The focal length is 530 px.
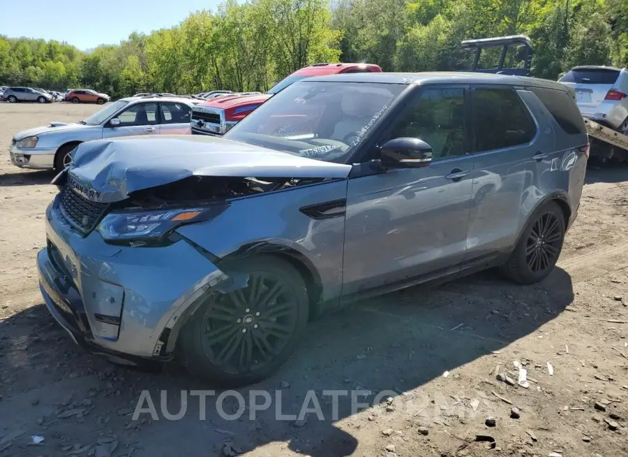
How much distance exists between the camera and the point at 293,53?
174ft

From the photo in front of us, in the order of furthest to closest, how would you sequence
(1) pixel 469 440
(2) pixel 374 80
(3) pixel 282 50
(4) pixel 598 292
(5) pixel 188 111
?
(3) pixel 282 50 → (5) pixel 188 111 → (4) pixel 598 292 → (2) pixel 374 80 → (1) pixel 469 440

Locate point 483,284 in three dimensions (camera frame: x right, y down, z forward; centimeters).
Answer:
(164, 54, 511)

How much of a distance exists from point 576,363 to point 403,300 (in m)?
1.45

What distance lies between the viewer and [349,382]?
133 inches

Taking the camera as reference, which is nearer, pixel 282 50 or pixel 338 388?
pixel 338 388

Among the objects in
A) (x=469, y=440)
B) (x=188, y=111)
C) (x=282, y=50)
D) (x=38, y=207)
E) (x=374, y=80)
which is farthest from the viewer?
(x=282, y=50)

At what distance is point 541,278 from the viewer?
5152mm

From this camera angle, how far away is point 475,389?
3.37m

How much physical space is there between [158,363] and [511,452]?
197 cm

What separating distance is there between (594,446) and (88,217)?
3137 mm

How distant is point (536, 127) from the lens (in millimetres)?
4746

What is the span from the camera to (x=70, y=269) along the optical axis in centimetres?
313

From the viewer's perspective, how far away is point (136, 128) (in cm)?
1039

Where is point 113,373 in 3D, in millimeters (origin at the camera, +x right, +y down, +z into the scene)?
(-1282, 925, 3361)

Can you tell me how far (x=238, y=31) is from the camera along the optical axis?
56.0 metres

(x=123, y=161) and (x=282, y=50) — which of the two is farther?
(x=282, y=50)

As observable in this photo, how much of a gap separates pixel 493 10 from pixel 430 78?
5204cm

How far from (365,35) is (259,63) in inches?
707

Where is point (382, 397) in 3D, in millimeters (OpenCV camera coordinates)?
(425, 1046, 3252)

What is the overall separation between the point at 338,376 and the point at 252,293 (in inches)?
34.0

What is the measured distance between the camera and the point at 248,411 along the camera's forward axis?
306 cm

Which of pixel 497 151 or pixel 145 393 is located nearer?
pixel 145 393
